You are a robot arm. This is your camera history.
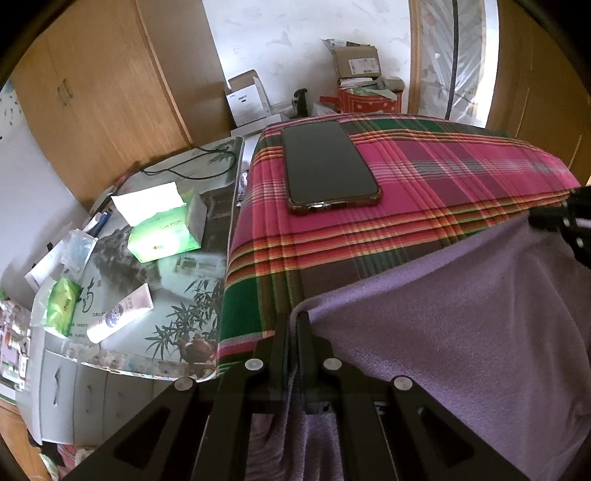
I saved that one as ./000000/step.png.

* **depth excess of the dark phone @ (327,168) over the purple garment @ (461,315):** 8.8 centimeters
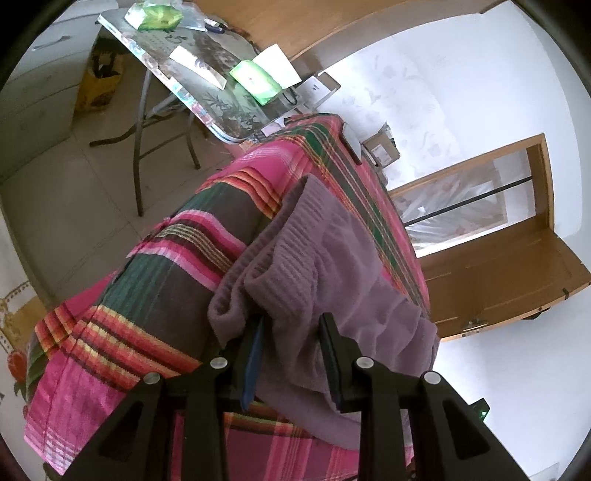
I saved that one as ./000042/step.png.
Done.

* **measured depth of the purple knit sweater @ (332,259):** 16.4 centimeters
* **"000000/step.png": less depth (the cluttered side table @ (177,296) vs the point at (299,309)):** the point at (299,309)
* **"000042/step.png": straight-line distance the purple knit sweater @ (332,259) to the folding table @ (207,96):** 40.1 centimeters
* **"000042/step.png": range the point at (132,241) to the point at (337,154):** 73.1 centimeters
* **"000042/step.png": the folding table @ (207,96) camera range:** 32.8 centimeters
